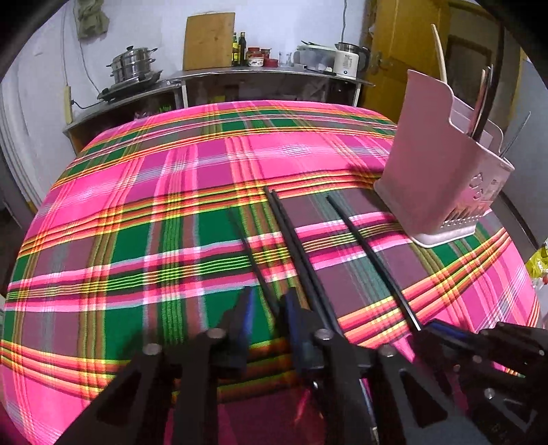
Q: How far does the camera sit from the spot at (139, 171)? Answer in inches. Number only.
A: 8.2
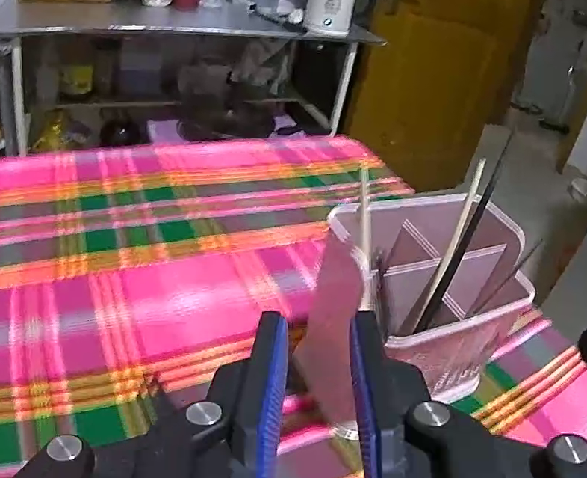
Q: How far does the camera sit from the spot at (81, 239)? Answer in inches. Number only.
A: 16.9
